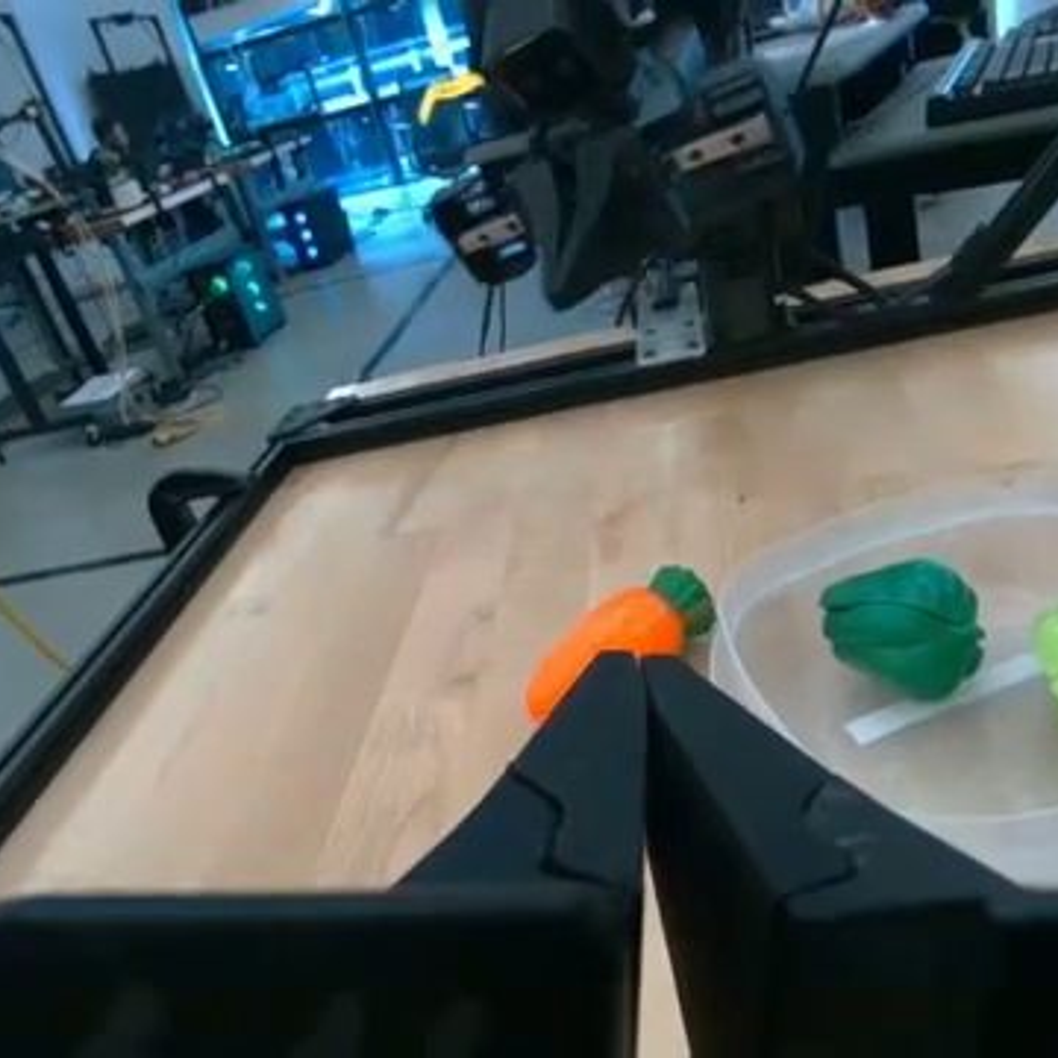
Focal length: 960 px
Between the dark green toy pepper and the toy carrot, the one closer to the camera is the dark green toy pepper.
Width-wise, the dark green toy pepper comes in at 51 millimeters.
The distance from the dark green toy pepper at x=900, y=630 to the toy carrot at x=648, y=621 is 101 millimeters.
